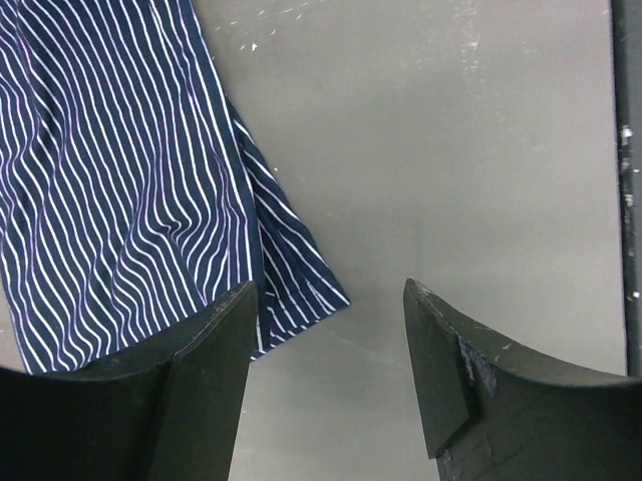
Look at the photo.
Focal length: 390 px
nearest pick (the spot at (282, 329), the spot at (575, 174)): The spot at (575, 174)
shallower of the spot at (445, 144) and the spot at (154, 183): The spot at (445, 144)
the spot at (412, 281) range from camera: 6.0 inches
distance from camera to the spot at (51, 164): 8.2 inches
